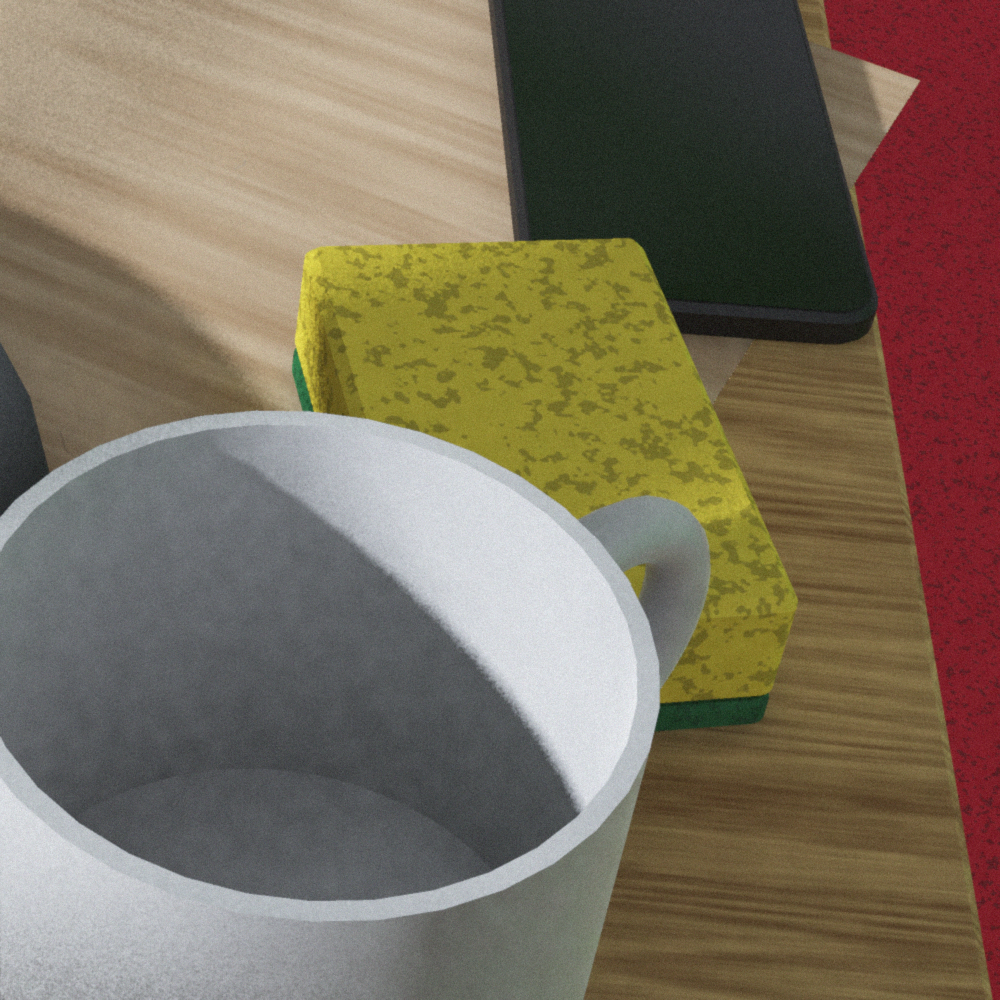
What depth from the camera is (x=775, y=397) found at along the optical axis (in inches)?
20.20

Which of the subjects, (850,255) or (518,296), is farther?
(850,255)

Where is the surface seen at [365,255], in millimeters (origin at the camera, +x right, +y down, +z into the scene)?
(-25, -45, 478)

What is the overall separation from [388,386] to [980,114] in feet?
5.36

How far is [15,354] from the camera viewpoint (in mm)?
490

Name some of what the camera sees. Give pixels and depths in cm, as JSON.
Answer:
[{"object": "mug", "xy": [321, 716], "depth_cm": 40.9}]

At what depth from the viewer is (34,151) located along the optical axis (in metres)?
0.54

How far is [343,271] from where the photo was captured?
474 millimetres

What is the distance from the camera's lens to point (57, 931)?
319 millimetres

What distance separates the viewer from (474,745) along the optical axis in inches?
15.67

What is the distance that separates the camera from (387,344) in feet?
1.51

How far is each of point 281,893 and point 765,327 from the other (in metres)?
0.18

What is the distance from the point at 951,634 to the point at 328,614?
1.22 meters

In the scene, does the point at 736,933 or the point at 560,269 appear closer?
the point at 736,933

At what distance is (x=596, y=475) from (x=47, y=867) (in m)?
0.15

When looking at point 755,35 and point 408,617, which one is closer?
point 408,617

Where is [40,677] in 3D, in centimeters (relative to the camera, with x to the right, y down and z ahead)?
(-6.6, 2.5, 37.3)

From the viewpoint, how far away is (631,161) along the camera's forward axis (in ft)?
1.81
